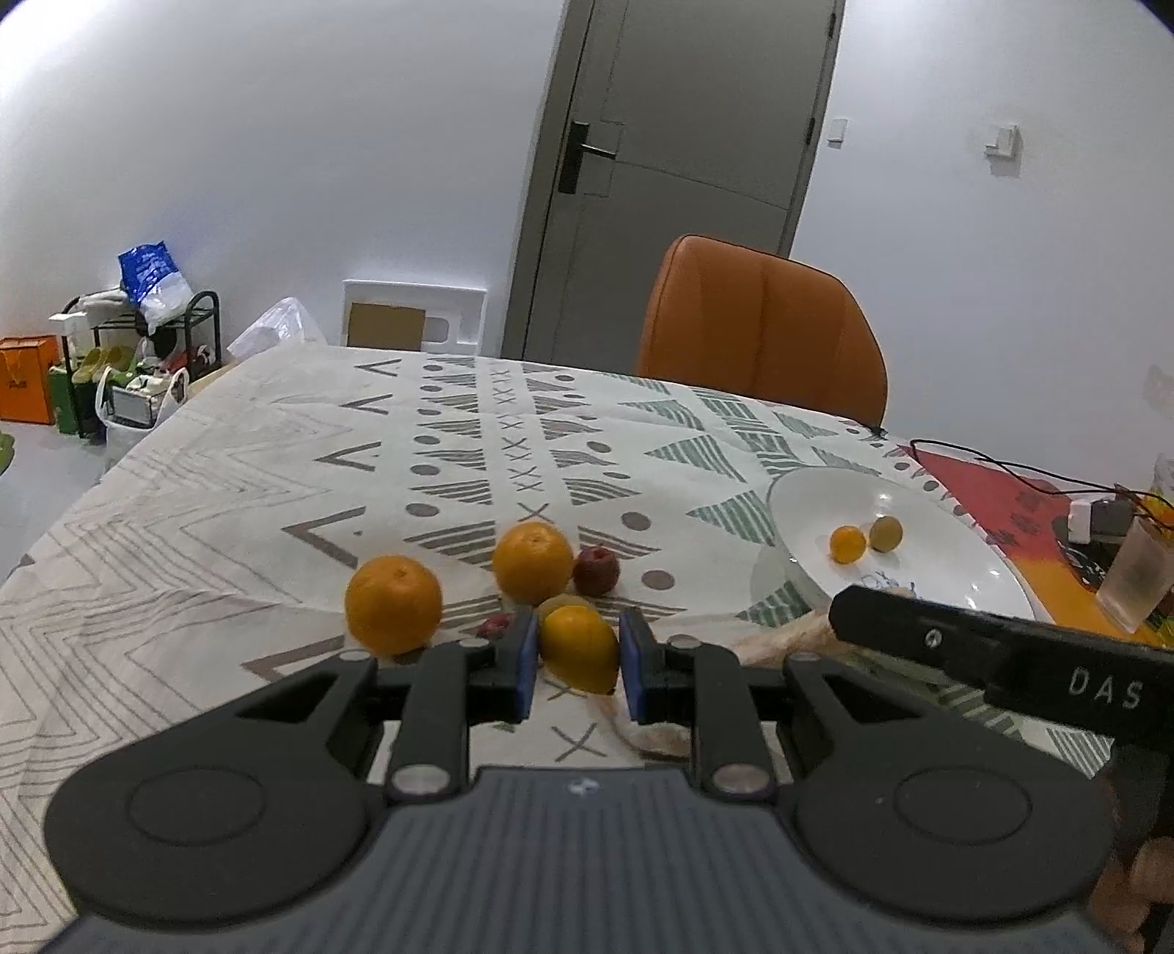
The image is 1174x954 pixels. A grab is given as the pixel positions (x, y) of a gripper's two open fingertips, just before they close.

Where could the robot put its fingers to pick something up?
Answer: [[813, 543], [873, 566]]

